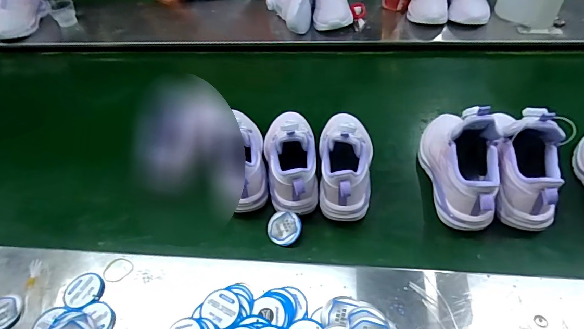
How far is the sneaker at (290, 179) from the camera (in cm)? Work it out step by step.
Edges: (288, 111), (299, 215)
True size across the view ~ 16.5 cm
Apparent size = sqrt((299 - 288)**2 + (215 - 111)**2) = 105 px
Focal length ~ 380 px
Distance = focal length * true size / apparent size = 380 * 16.5 / 105 = 59.7 cm
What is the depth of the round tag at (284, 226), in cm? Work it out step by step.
Edges: (284, 210), (284, 246)
True size across the view ~ 5.2 cm
Apparent size = 246 - 210 = 36 px
Distance = focal length * true size / apparent size = 380 * 5.2 / 36 = 54.9 cm
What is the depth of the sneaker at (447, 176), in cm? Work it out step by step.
Edges: (471, 107), (471, 231)
True size across the view ~ 18.0 cm
Apparent size = 231 - 107 = 124 px
Distance = focal length * true size / apparent size = 380 * 18.0 / 124 = 55.2 cm
